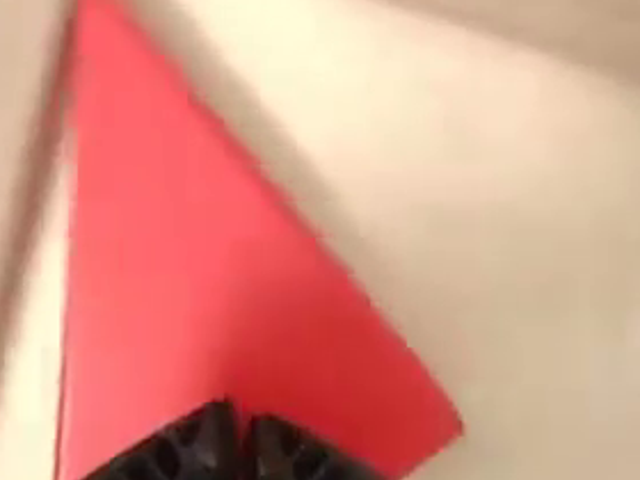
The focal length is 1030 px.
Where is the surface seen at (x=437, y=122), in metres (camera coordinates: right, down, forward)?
(0.014, -0.014, 0.125)

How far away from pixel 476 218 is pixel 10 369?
62 mm

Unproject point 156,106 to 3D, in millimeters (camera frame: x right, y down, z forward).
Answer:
(-19, -16, 121)

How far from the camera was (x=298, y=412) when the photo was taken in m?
0.126

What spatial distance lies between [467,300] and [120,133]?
4.7 centimetres

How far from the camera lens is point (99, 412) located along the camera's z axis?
0.417 feet

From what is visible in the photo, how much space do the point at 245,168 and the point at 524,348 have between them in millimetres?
41

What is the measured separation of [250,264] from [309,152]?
0.051ft

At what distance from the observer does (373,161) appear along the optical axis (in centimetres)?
12.6

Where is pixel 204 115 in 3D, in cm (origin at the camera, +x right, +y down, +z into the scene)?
(-1.4, -1.5, 12.1)

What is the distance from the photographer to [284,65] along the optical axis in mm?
125

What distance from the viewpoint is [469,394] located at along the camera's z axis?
0.426 feet

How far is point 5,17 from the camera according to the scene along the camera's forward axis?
120 mm

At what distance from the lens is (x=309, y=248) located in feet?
0.404

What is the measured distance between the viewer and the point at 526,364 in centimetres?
12.9

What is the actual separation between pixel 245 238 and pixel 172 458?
2.7 centimetres

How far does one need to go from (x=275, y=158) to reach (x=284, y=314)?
19mm

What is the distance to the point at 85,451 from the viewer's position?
0.128 metres
